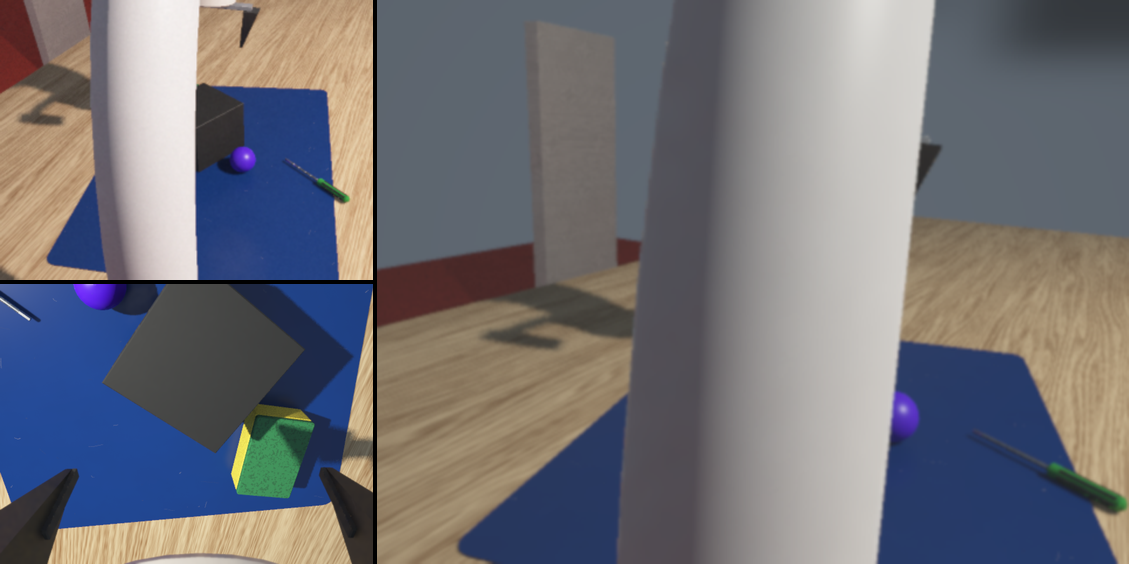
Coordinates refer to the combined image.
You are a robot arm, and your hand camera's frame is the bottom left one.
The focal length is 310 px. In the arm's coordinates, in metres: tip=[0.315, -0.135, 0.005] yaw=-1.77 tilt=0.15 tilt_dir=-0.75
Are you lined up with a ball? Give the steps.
Ball: at (100, 284)
Going straight down, the gripper lands at: (187, 392)
Gap right in the picture ≈ -0.061 m
Gap up in the picture ≈ 0.067 m
Picture right, in the arm's axes = (cos(yaw), sin(yaw)) = (cos(-1.77), sin(-1.77)) = (-0.198, -0.980)
Picture up, in the arm's axes = (-sin(yaw), cos(yaw)) = (0.980, -0.198)
Move = gap right * picture right + gap up * picture up = -0.061 * (-0.198, -0.980) + 0.067 * (0.980, -0.198) = (0.078, 0.047) m
New position = tip + move = (0.315, -0.135) + (0.078, 0.047) = (0.393, -0.088) m
Length of the move = sqrt(0.078^2 + 0.047^2) = 0.091 m
Lined up (within 0.02 m)? 0.091 >= 0.02, so no
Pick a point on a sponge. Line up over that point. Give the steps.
Sponge: at (271, 451)
Going straight down, the gripper lands at: (187, 392)
Gap right in the picture ≈ 0.082 m
Gap up in the picture ≈ -0.083 m
Picture right, in the arm's axes = (cos(yaw), sin(yaw)) = (cos(-1.77), sin(-1.77)) = (-0.198, -0.980)
Picture up, in the arm's axes = (-sin(yaw), cos(yaw)) = (0.980, -0.198)
Move = gap right * picture right + gap up * picture up = 0.082 * (-0.198, -0.980) + (-0.083) * (0.980, -0.198) = (-0.098, -0.064) m
New position = tip + move = (0.315, -0.135) + (-0.098, -0.064) = (0.217, -0.199) m
Length of the move = sqrt((-0.098)^2 + (-0.064)^2) = 0.117 m
Already lined up (within 0.02 m)? 0.117 >= 0.02, so no
